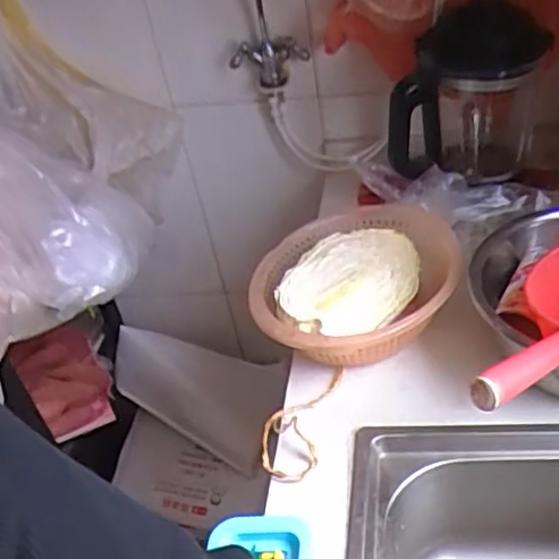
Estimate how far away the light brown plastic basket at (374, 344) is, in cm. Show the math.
Edge pixels: (248, 284), (458, 284)
True size ~ 26.9 cm
Size in pixels = 458 - 248 = 210 px
Focal length ~ 680 px
Depth = focal length * true size / size in pixels = 680 * 26.9 / 210 = 87.1 cm
